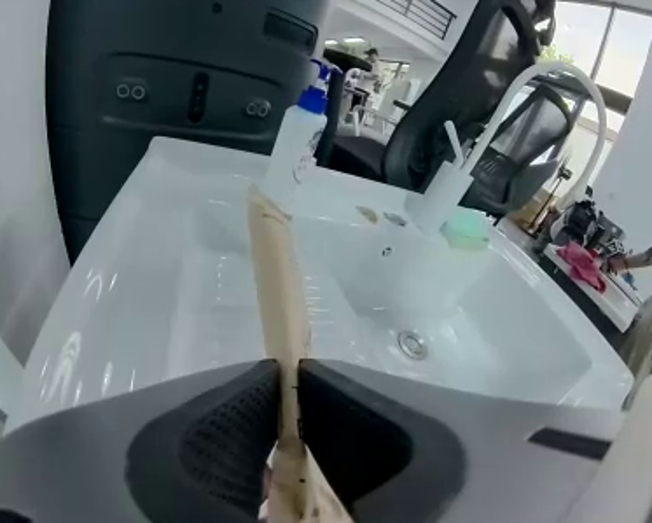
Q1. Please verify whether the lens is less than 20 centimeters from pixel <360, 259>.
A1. no

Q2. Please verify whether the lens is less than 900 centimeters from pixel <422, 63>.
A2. yes

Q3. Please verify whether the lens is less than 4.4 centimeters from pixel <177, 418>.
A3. no

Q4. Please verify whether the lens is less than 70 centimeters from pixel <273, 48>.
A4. yes

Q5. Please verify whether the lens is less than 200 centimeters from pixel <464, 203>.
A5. yes

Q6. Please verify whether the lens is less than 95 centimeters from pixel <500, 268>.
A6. yes

